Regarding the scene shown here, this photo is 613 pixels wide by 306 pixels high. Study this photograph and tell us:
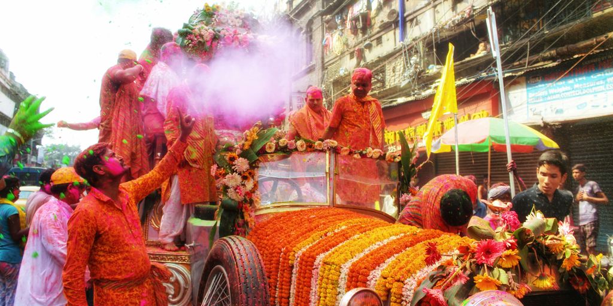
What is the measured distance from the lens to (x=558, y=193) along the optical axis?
5.60 m

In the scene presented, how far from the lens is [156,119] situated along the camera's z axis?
5.15 metres

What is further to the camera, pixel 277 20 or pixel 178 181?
pixel 277 20

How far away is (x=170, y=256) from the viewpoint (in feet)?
14.6

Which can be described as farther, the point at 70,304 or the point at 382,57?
the point at 382,57

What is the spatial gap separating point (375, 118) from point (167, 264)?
265cm

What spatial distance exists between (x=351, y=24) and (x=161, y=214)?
18659 mm

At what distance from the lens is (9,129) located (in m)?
3.04

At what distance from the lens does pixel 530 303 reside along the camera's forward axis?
6.19 feet

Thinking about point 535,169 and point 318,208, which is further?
point 535,169

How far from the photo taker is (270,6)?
7.27 m

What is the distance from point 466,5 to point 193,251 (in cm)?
1390

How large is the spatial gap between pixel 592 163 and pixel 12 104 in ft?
39.5

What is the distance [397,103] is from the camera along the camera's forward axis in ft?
56.4

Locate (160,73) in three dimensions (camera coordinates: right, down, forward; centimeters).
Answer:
(-165, -90, 504)

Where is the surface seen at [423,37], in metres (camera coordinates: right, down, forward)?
(4.33, -4.29, 16.55)

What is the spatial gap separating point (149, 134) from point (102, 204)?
253 cm

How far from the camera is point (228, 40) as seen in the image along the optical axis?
5609mm

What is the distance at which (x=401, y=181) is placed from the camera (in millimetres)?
4465

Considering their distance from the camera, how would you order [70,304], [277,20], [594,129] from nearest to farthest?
[70,304]
[277,20]
[594,129]

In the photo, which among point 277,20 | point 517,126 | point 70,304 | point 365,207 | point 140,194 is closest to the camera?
point 70,304

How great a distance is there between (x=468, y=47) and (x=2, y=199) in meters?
15.0

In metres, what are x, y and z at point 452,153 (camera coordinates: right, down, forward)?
(4.95, 0.03, 15.19)
